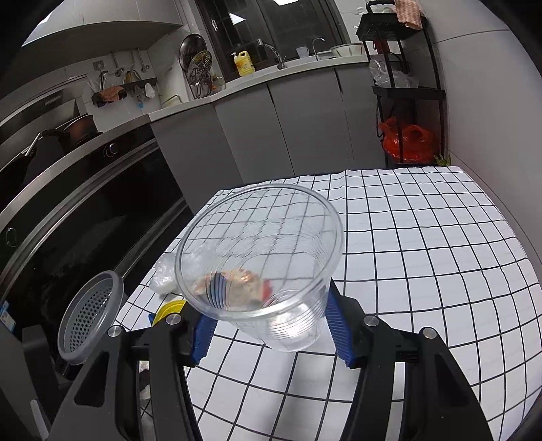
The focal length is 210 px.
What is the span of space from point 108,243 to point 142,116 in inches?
19.74

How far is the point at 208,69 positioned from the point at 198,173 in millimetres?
1117

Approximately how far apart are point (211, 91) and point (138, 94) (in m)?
0.592

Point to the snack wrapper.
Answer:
[233, 288]

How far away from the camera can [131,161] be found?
610 mm

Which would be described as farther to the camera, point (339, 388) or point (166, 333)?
point (339, 388)

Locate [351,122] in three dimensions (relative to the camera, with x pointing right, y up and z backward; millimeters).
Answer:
(396, 548, -892)

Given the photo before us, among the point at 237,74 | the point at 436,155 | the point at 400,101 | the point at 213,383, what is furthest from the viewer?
the point at 237,74

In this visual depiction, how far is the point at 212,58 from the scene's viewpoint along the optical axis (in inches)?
50.67

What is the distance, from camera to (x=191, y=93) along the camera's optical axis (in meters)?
1.226

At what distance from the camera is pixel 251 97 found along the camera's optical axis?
95.9 cm

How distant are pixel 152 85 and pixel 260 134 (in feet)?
3.359

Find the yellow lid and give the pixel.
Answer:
(169, 308)

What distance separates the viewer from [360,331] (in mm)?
71

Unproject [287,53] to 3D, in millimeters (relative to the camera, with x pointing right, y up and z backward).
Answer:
(119, 1377, -1171)

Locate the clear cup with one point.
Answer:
(259,265)

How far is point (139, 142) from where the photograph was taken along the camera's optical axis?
0.631 meters

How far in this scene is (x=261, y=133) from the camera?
1.088 metres

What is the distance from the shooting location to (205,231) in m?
0.107

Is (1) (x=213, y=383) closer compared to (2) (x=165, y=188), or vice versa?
(1) (x=213, y=383)
